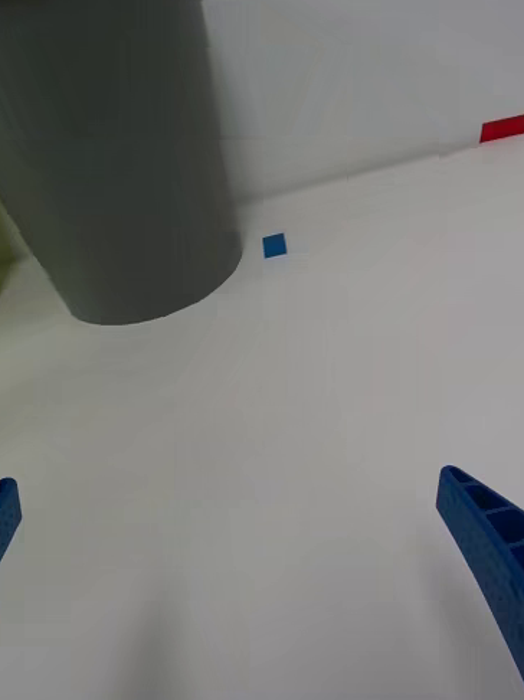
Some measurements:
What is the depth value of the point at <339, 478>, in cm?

Depth: 27.4 cm.

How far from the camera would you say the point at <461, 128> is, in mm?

It's about 540 mm away.

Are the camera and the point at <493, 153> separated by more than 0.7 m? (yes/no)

No.

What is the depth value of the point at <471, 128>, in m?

Estimated at 0.541 m.

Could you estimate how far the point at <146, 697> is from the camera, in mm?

Close to 212 mm.

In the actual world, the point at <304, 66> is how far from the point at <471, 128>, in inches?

Looks like 6.9 in.

